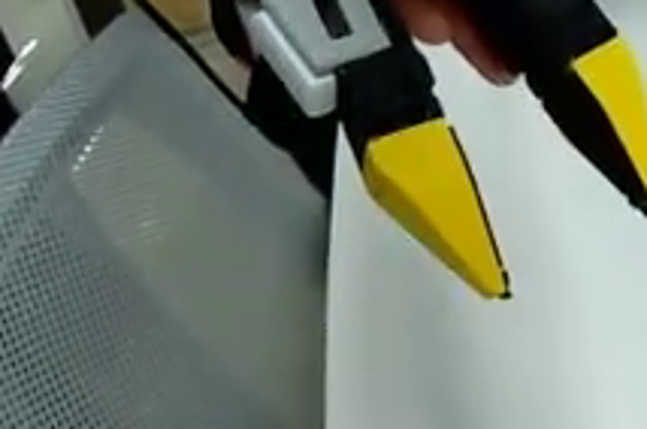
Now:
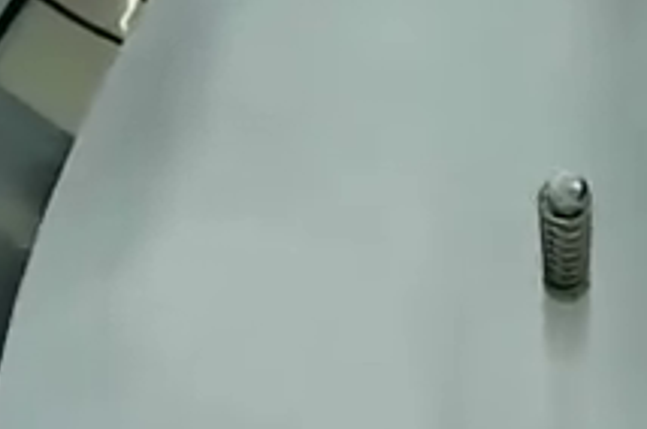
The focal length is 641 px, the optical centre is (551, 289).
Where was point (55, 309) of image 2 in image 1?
[389, 315]
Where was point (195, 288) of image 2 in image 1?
[539, 276]
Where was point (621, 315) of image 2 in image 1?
out of view
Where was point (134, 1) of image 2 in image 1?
hidden
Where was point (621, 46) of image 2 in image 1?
out of view
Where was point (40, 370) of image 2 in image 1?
[391, 363]
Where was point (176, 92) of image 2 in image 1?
hidden
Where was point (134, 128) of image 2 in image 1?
hidden
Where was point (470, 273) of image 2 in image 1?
out of view
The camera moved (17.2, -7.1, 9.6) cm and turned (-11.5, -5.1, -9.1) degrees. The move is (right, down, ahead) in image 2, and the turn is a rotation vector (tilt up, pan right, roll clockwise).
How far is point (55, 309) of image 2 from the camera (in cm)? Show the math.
In image 1: (389, 315)
Lens distortion: too large to triangulate
Estimated depth: about 22.4 cm
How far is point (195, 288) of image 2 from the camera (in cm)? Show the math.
In image 1: (539, 276)
Lens distortion: too large to triangulate
Estimated depth: about 22.8 cm
